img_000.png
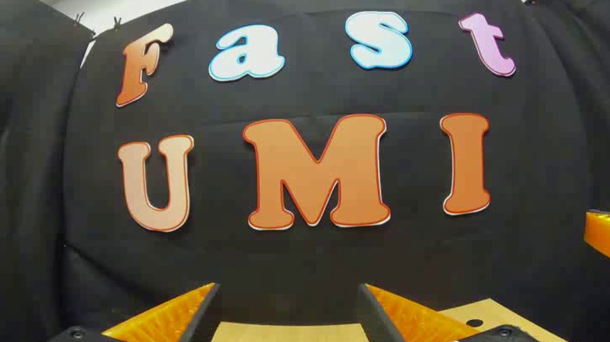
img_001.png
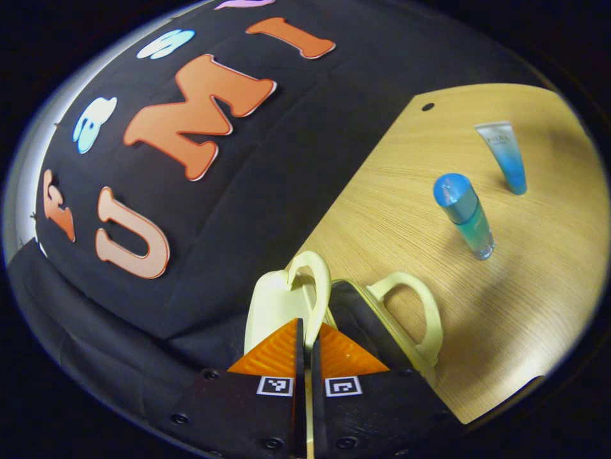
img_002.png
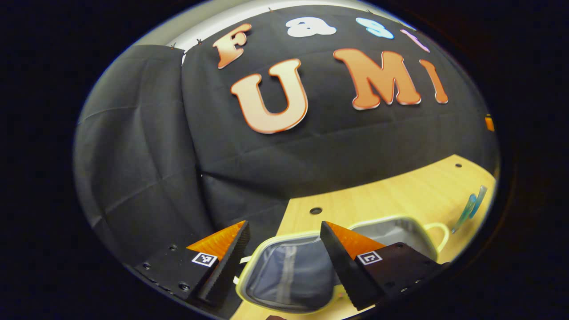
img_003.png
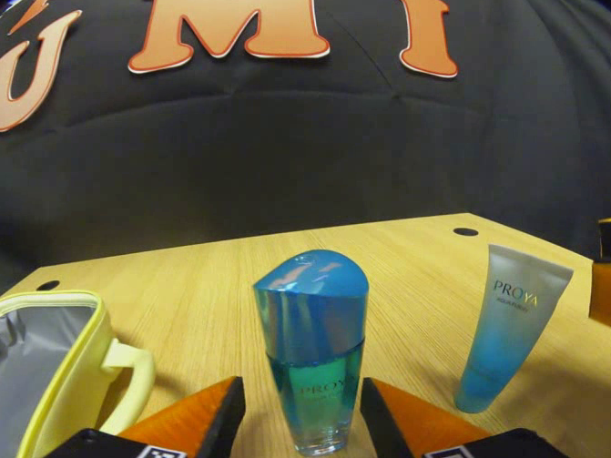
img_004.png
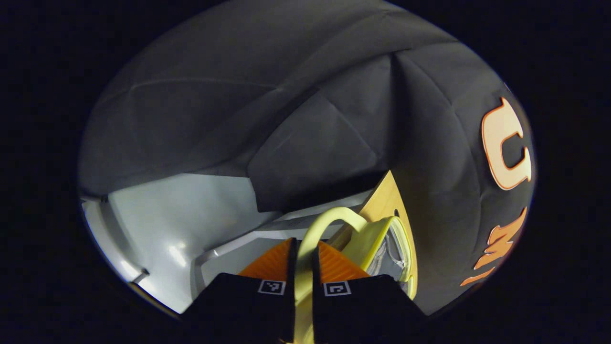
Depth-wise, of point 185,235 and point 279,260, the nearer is point 279,260.
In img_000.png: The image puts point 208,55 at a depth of 802 millimetres.
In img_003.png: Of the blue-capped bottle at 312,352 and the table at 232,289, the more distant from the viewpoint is the table.
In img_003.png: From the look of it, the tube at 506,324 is 135 millimetres from the camera.
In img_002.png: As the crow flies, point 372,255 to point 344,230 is 54 millimetres.
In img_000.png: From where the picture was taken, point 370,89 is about 757 millimetres away.
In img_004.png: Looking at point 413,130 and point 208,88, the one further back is point 413,130.
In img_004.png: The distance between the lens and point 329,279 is 76 millimetres.
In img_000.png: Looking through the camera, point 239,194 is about 753 millimetres away.
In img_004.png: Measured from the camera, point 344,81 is 426 millimetres away.
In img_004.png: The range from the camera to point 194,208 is 682 millimetres.
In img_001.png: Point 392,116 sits 588 millimetres from the camera.
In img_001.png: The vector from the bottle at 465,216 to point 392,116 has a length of 646 millimetres.
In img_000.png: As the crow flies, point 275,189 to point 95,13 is 1605 millimetres.
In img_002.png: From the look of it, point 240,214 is 725 millimetres from the camera.
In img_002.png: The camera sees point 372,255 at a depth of 60 millimetres.
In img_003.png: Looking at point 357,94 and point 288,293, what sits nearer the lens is point 288,293.
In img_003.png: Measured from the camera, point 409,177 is 631 millimetres away.
